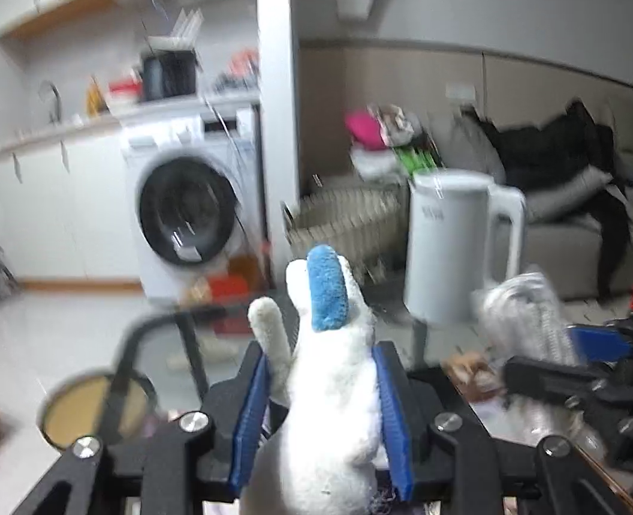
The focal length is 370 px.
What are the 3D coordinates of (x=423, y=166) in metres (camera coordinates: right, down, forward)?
(0.492, -0.419, 1.615)

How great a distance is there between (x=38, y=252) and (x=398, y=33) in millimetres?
2364

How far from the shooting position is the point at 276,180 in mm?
1468

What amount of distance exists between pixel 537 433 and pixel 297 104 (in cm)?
155.2

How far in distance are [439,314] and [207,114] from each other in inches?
47.38

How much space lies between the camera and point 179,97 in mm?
1420

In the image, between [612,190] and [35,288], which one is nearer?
[612,190]

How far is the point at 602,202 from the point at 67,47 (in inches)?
125.64

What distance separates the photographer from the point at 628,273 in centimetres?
134.4

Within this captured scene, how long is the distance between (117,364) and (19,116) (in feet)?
7.948

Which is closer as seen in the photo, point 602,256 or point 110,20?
point 602,256

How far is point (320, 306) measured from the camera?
12.3 centimetres

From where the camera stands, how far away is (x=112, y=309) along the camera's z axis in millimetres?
1577

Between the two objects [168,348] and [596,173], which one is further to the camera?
[596,173]

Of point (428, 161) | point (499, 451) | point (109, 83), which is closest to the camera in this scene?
point (499, 451)

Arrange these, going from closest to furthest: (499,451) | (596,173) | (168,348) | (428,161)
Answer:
(499,451), (168,348), (596,173), (428,161)

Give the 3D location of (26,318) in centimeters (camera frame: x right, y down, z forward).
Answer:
(-151.0, 31.6, 145.5)

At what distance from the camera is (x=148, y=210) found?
145.1 cm

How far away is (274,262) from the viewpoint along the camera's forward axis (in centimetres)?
158.6

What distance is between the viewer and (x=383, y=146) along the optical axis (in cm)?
161.1

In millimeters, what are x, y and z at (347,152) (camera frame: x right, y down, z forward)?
(170, -567, 1940)

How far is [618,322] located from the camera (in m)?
0.154

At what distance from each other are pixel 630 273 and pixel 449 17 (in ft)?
5.568
